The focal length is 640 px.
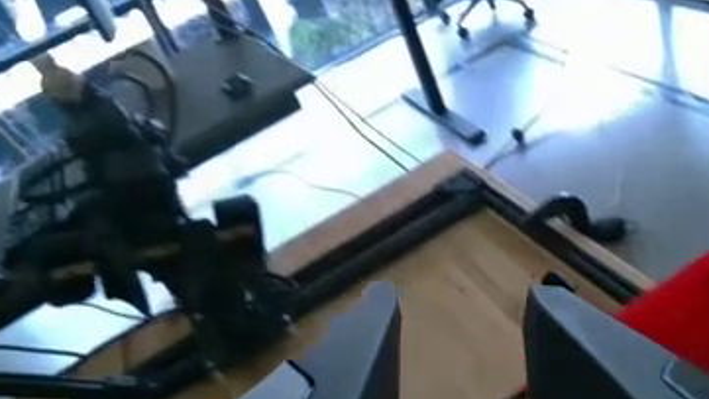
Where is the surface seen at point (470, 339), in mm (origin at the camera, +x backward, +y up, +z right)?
(-705, -156, 130)

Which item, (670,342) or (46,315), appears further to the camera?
(46,315)

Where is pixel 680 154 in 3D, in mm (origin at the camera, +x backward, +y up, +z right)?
(-2235, 165, 1191)

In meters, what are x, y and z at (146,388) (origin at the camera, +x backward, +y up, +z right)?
(-0.807, -0.233, -0.255)

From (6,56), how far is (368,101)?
6.444 feet

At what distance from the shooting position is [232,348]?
825 millimetres

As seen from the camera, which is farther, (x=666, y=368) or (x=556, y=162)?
(x=556, y=162)

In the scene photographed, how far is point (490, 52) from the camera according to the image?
363.0 centimetres

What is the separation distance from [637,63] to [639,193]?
39.19 inches

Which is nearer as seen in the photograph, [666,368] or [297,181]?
[666,368]

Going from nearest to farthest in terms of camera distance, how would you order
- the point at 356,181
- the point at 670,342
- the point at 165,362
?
the point at 670,342, the point at 165,362, the point at 356,181

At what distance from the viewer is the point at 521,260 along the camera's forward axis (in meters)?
0.778

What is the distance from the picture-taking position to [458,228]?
877mm

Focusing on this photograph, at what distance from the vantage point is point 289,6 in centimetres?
382.1

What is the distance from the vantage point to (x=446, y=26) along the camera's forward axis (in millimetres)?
4098

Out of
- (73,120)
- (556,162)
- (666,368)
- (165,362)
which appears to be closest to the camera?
(666,368)

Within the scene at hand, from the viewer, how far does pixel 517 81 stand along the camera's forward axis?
3204mm

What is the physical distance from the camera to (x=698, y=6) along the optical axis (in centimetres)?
308.5

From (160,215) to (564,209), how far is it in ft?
1.580

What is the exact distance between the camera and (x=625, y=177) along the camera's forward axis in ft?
7.411

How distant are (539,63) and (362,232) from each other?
8.642 feet

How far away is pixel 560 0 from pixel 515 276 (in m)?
3.491

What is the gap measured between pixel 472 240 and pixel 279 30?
3.260m
